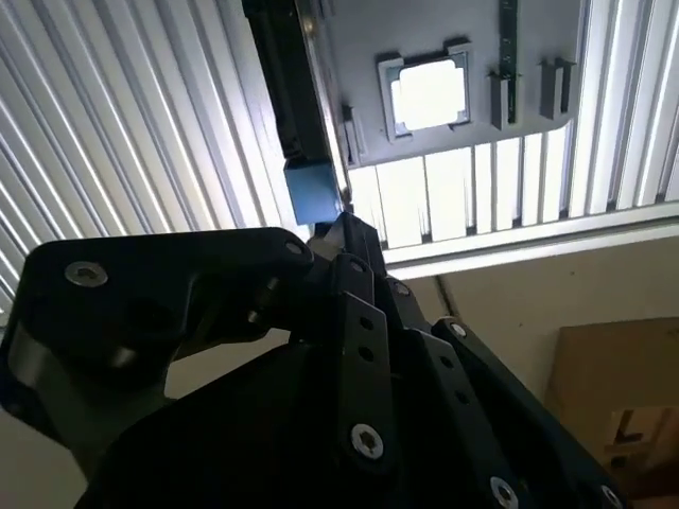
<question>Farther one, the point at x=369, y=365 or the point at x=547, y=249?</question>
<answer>point at x=547, y=249</answer>
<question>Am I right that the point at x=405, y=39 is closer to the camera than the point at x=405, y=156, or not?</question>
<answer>Yes</answer>
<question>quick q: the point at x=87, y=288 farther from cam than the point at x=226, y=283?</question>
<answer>No</answer>
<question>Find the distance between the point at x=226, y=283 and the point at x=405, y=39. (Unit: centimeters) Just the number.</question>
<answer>24.9</answer>
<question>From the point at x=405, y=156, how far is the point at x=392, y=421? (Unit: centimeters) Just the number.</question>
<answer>27.6</answer>
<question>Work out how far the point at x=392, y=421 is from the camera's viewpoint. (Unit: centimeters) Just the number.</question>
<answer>7.0</answer>
